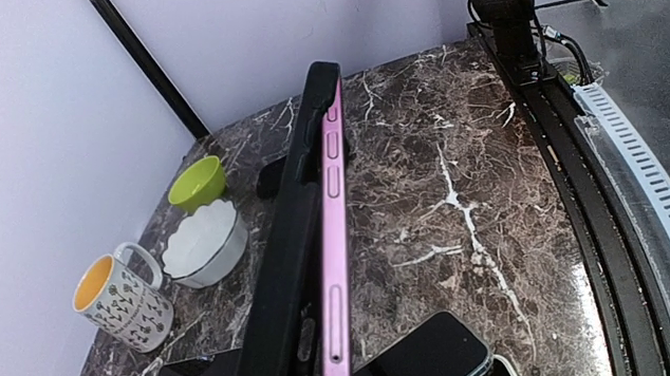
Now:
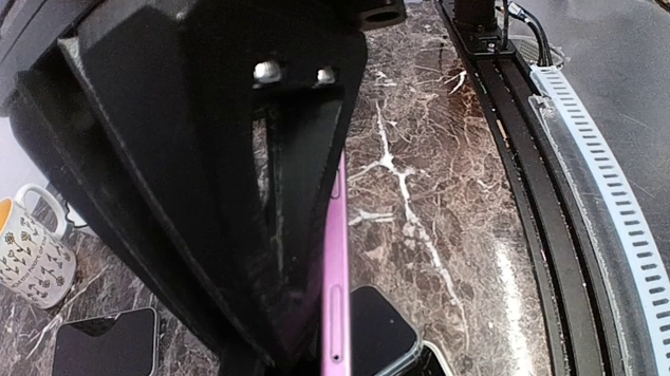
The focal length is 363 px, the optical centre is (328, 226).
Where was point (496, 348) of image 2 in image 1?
[560, 356]
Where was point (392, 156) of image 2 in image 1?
[456, 194]
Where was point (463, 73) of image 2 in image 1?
[512, 105]
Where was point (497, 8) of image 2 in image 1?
[535, 35]
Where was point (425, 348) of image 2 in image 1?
[496, 361]
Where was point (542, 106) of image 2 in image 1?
[587, 125]
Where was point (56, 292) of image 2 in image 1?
[156, 337]
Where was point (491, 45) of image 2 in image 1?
[535, 74]
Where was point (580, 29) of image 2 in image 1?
[615, 39]
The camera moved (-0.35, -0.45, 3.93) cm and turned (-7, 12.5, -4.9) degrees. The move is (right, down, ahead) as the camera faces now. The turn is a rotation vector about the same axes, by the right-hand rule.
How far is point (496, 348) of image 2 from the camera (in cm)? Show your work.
Same point in image 1: (560, 356)
Lens distortion: too large to triangulate
Estimated depth ≈ 22.5 cm
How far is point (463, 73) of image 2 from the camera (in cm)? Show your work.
Same point in image 1: (512, 105)
Lens distortion: too large to triangulate
Estimated depth ≈ 40.6 cm
